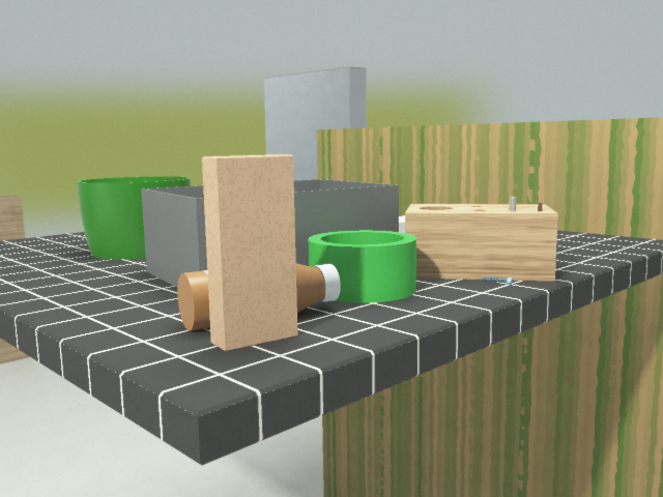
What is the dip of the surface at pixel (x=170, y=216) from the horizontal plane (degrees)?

Roughly 90°.

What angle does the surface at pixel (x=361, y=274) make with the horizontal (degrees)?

Roughly 90°.

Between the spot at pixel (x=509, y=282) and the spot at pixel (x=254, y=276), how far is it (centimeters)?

Roughly 27.5cm.

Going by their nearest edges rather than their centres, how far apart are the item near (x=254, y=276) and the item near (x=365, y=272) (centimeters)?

Roughly 8.9cm.

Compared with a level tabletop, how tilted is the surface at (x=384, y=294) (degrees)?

Roughly 90°.

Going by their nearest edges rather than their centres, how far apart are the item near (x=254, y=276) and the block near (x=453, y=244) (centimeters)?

Roughly 20.2cm.

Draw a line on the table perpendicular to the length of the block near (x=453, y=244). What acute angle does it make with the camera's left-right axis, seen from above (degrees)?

Roughly 79°.

